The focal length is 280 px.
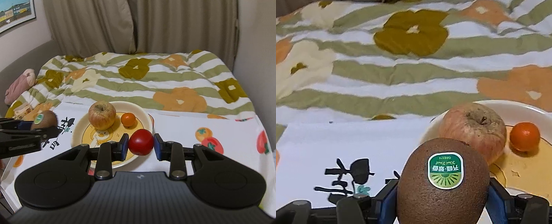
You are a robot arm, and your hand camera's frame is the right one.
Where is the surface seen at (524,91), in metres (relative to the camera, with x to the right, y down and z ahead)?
(0.277, -0.054, 0.658)

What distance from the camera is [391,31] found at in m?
0.923

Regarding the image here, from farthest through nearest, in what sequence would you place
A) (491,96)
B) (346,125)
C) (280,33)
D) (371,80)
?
(280,33) > (371,80) > (491,96) > (346,125)

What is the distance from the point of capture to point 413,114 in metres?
0.658

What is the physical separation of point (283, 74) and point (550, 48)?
0.842 m

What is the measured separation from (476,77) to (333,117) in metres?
0.386

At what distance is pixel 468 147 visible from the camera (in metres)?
0.137

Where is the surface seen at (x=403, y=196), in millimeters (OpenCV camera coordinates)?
(-6, 40, 126)

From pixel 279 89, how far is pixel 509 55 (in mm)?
696

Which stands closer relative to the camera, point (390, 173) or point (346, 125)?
point (390, 173)

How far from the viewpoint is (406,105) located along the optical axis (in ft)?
2.240

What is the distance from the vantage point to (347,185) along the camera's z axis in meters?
0.299

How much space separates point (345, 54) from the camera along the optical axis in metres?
0.848

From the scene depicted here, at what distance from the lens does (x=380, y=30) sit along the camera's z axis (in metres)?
0.946

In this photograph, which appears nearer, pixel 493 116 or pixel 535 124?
pixel 493 116

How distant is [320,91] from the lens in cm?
73.7

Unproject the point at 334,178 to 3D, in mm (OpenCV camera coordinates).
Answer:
(-93, 77, 307)

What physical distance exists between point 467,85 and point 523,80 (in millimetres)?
156

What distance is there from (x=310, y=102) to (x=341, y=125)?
1.250 feet

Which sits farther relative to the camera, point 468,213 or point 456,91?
point 456,91

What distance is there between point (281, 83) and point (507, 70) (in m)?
0.678

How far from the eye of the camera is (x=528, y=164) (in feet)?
0.948

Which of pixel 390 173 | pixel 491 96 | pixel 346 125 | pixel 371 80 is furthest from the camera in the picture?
pixel 371 80
